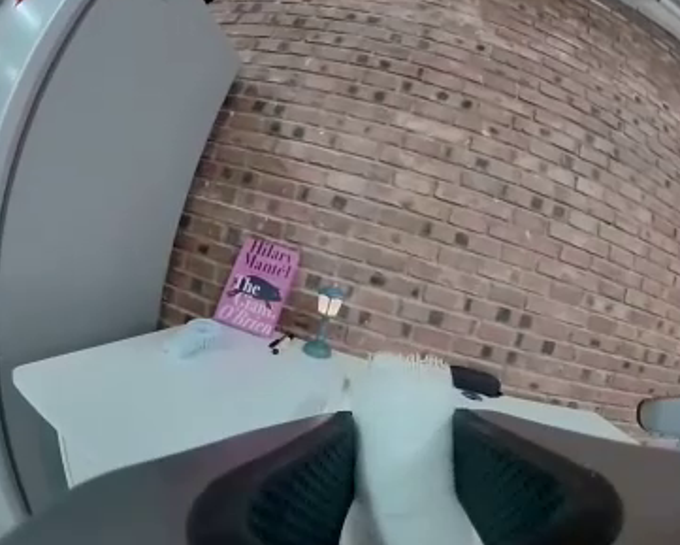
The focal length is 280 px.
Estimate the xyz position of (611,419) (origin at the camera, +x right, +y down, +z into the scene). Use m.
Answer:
(0.922, 0.531, 0.645)

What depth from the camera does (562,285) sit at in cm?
68.7

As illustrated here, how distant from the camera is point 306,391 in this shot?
0.522 m

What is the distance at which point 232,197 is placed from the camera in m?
0.850

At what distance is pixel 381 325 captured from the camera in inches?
30.57

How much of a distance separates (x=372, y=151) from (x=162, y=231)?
2.050ft

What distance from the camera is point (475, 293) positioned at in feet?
2.406

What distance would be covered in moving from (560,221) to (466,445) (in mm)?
893

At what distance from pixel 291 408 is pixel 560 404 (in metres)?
0.830

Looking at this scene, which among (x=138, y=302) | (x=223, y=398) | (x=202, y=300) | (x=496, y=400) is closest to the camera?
(x=223, y=398)

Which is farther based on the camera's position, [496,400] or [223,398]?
[496,400]

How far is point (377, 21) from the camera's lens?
781 millimetres

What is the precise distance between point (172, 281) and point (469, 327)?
92.5 cm

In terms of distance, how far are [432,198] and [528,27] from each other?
31.29 inches

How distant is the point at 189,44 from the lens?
1.866 ft

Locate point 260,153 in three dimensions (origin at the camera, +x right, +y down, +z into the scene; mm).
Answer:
(-247, -356, 837)

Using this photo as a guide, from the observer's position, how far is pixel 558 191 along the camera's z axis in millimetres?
687

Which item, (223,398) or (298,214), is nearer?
(223,398)

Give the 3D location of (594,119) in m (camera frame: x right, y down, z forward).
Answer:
(0.834, -0.539, 0.657)

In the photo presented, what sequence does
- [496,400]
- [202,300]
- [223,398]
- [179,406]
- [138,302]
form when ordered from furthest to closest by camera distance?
[202,300] > [138,302] > [496,400] > [223,398] > [179,406]

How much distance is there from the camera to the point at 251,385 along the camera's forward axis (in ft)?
1.602

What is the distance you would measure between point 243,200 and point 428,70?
69.5 cm
